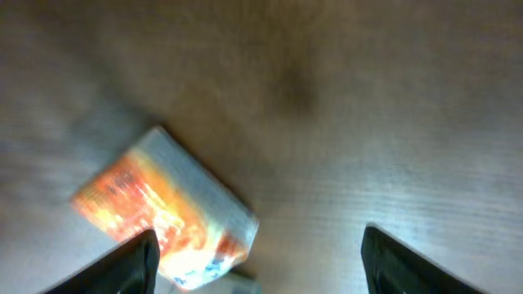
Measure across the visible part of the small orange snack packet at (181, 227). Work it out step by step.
Actual size ≈ 8.6 cm
Opposite edges: (113, 163), (227, 271)
Apparent size = √((227 - 113)² + (271 - 163)²) = 157 px
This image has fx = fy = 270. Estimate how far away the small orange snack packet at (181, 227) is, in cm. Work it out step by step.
Distance from the camera = focal length · actual size / apparent size = 270 · 8.6 / 157 = 14.8 cm
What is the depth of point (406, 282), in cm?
6.7
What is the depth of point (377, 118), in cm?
11.6
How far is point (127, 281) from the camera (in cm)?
7.4
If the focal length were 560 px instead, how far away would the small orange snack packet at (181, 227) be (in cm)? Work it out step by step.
Distance from the camera = focal length · actual size / apparent size = 560 · 8.6 / 157 = 30.7 cm
